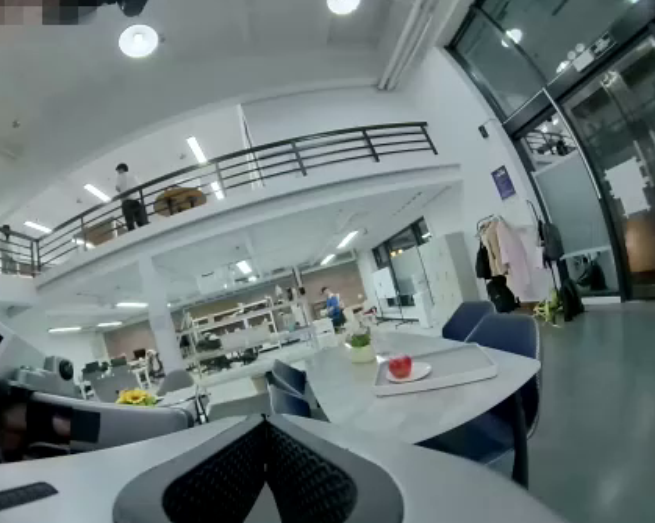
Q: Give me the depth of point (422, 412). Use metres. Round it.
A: 0.5 m
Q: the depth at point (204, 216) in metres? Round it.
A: 2.9 m
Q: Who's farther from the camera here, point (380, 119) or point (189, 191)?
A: Point (380, 119)
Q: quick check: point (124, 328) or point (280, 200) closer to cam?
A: Point (280, 200)
